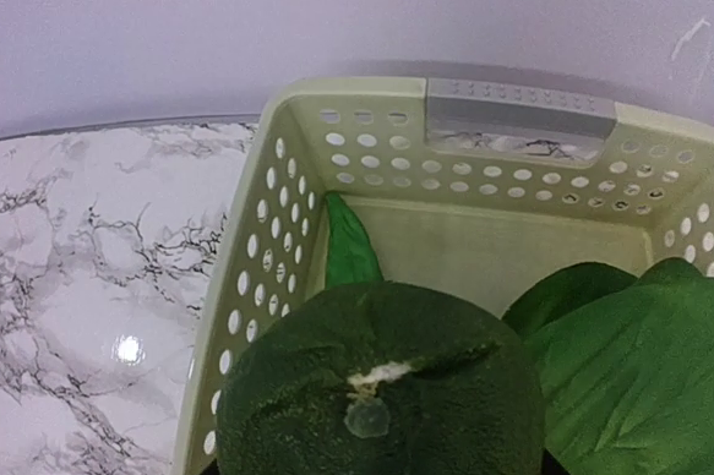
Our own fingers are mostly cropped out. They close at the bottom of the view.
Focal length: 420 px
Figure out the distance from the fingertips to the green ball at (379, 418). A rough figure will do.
Close to 4 centimetres.
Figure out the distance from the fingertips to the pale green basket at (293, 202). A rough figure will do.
Close to 12 centimetres.
